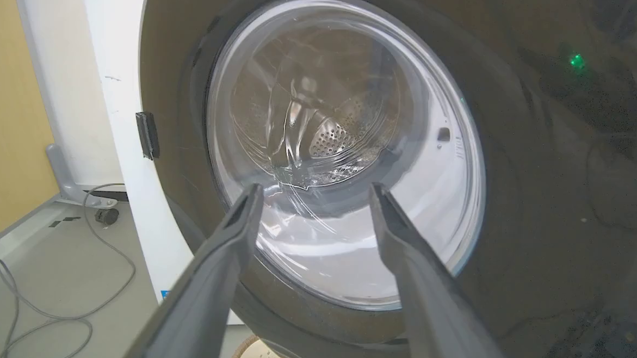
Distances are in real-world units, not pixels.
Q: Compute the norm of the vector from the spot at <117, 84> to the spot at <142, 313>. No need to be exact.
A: About 22 in.
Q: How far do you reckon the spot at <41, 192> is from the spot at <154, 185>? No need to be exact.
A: About 29 in.
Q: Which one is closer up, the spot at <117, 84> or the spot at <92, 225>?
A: The spot at <117, 84>.
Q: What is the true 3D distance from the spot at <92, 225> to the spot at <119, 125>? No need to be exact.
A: About 29 in.
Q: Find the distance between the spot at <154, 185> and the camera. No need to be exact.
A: About 16 in.
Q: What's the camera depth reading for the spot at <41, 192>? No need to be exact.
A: About 32 in.
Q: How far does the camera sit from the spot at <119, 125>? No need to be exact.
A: About 14 in.
